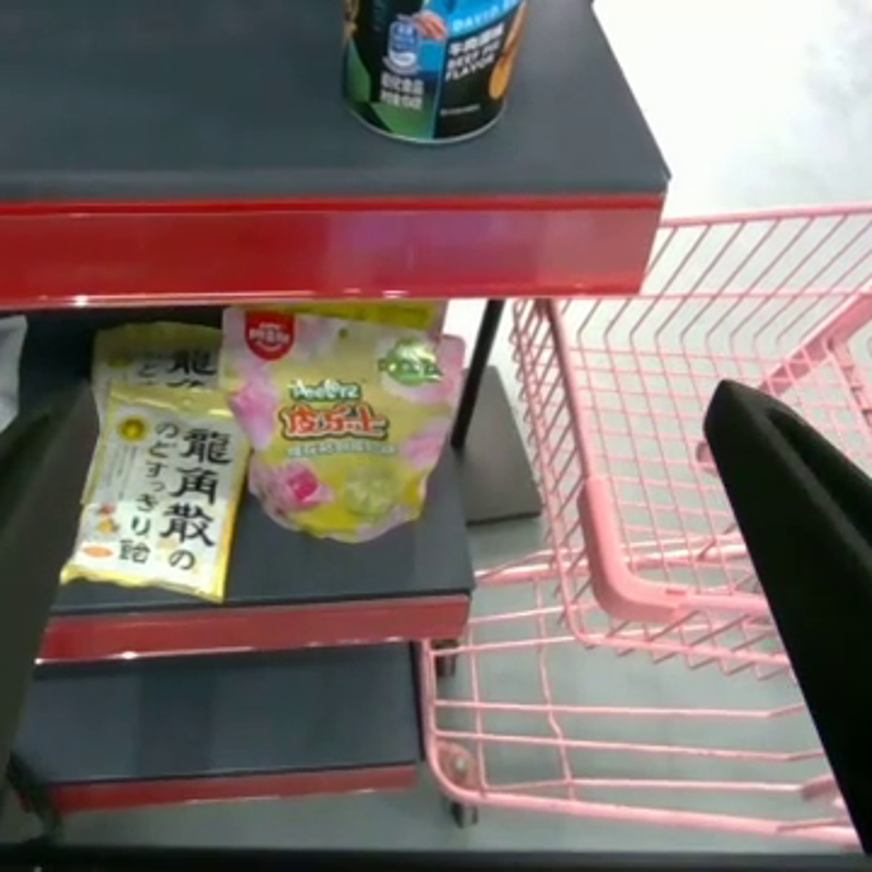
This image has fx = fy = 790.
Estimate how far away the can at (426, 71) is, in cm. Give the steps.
Real size ≈ 6.1 cm
Opposite edges: (345, 71), (512, 71)
Size in the image = 512 - 345 = 167 px
Distance = focal length * real size / size in the image = 790 * 6.1 / 167 = 28.9 cm
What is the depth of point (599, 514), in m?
0.460
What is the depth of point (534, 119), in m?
0.309
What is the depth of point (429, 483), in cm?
70.4
